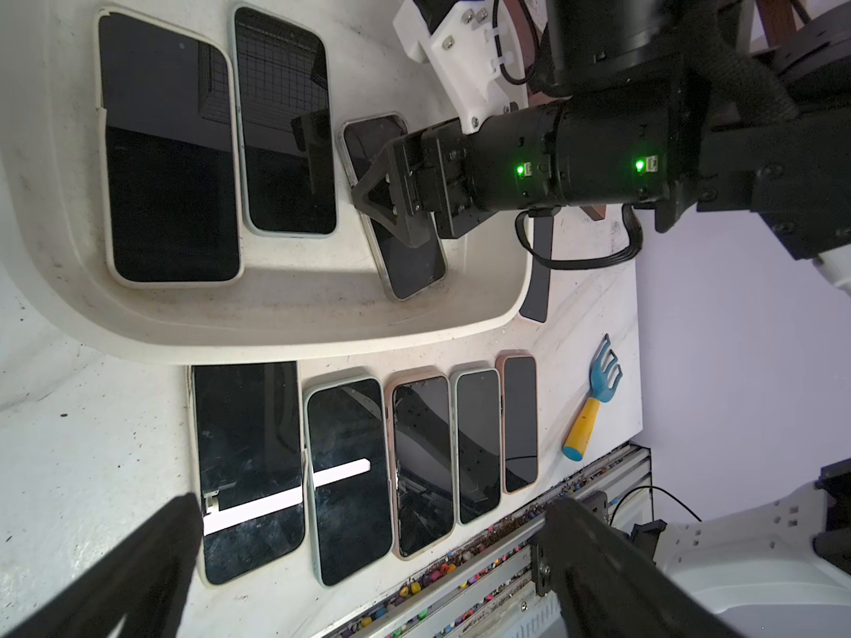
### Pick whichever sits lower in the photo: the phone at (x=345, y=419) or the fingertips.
The fingertips.

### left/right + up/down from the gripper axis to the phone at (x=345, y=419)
0.027 m left, then 0.117 m down.

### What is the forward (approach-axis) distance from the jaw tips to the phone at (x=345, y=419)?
0.163 m.

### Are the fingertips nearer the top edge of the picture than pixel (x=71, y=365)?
No.

